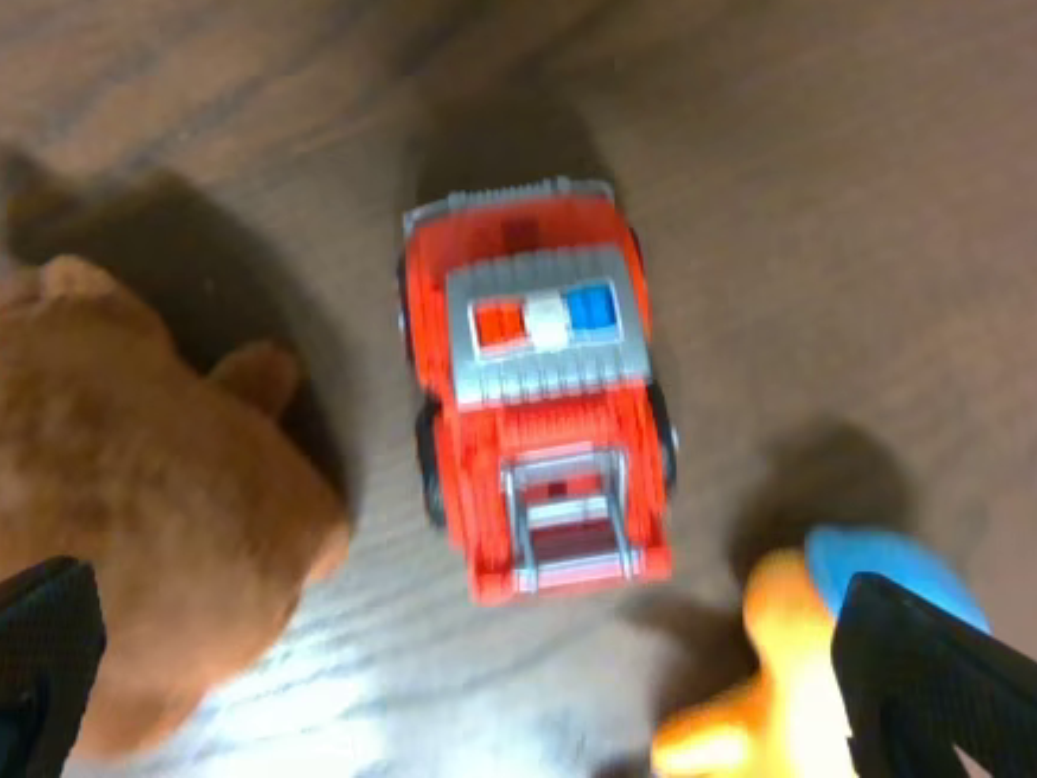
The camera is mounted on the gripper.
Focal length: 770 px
Q: Can you estimate how wide the fire truck actually is in inches? Format: JSON
A: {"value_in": 2.0}
Q: how long the fire truck is in inches? Format: JSON
A: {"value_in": 3.8}
